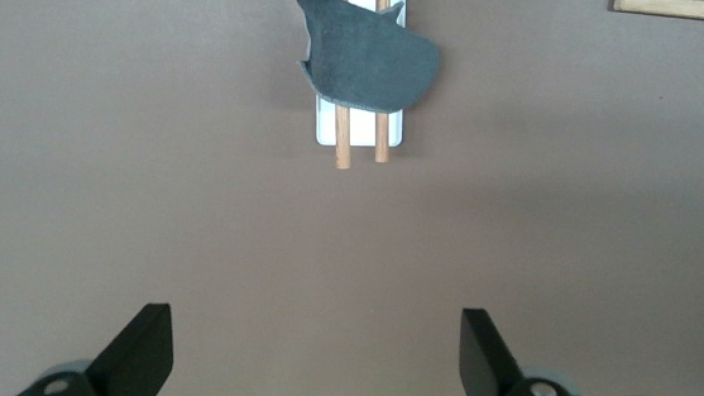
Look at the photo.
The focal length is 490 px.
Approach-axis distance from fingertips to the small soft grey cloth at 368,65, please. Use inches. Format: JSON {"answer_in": 13.0}
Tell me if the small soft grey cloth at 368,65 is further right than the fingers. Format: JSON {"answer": true}
